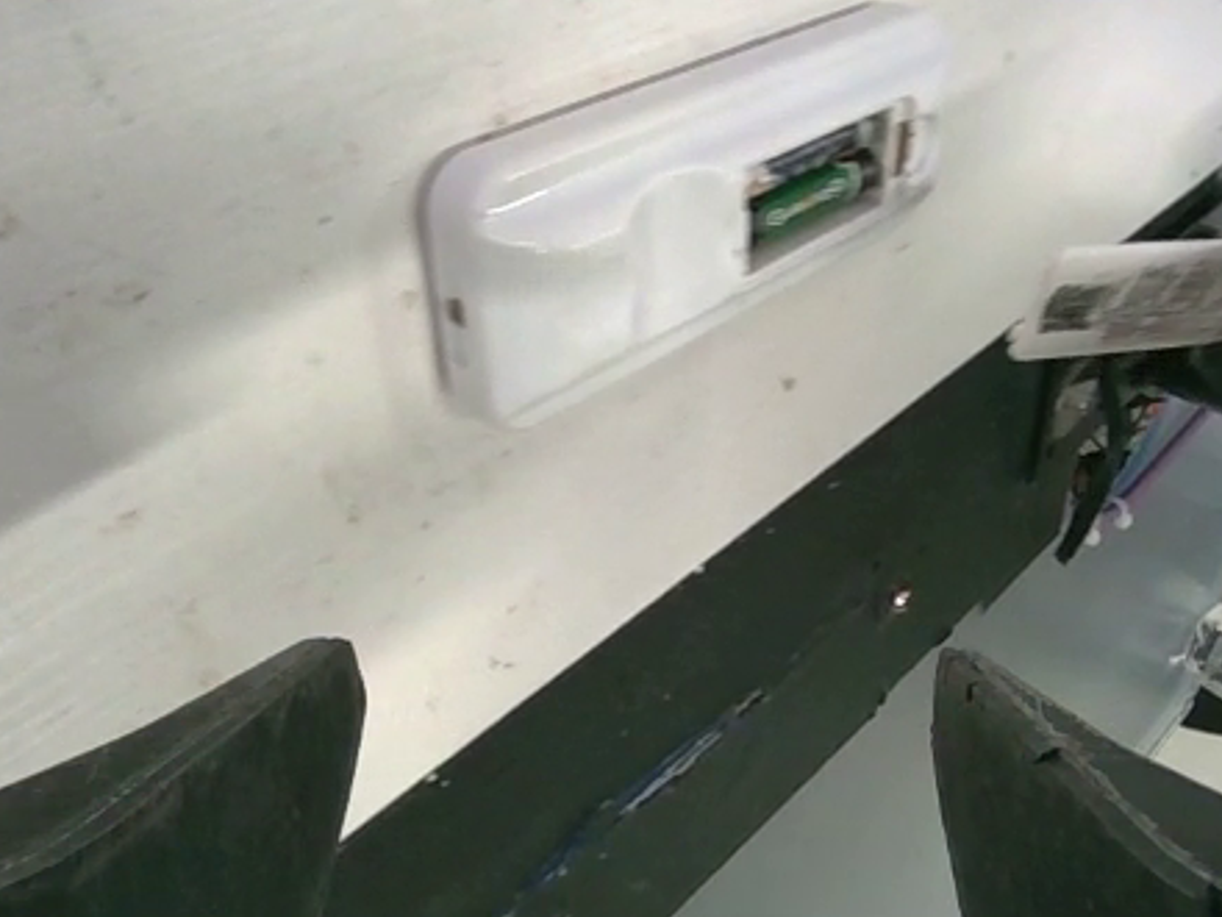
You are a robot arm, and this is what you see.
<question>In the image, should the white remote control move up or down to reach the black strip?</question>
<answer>Down.</answer>
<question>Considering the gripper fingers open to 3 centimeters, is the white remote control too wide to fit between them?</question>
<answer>Yes.</answer>
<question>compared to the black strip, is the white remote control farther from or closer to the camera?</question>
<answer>Closer.</answer>
